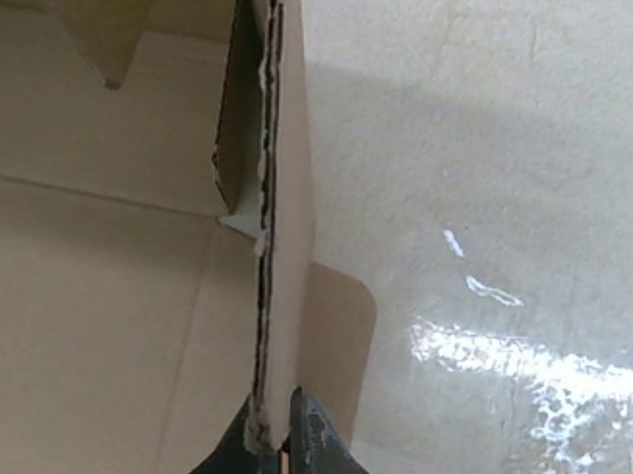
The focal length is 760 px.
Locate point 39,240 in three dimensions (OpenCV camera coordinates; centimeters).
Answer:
(-9.4, 0.1, 25.7)

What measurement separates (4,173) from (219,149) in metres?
0.093

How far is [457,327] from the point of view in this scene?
230mm

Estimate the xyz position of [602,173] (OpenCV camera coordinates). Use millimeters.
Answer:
(86, -19, 234)

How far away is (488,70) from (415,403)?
107 mm

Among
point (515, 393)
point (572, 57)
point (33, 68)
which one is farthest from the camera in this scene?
point (33, 68)

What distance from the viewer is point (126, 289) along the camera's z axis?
0.814 ft

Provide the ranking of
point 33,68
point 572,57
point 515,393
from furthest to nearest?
1. point 33,68
2. point 572,57
3. point 515,393

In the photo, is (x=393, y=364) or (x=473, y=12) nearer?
(x=393, y=364)

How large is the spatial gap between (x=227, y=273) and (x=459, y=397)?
82 mm

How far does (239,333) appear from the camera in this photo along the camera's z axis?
23.9 cm

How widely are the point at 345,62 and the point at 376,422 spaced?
116mm

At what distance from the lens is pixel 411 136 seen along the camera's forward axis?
24.7 centimetres

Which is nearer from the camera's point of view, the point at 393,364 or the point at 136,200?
the point at 393,364

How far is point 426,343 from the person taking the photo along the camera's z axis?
0.230 metres

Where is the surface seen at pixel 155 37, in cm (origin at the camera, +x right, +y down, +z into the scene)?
(-5.5, -6.8, 26.6)

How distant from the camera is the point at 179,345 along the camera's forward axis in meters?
0.241

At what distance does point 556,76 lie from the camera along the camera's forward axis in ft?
0.799

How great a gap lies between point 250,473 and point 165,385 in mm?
148

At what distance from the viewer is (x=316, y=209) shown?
0.245 meters

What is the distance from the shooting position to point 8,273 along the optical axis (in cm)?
25.6

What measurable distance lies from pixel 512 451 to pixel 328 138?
0.369 feet

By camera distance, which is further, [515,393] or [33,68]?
[33,68]
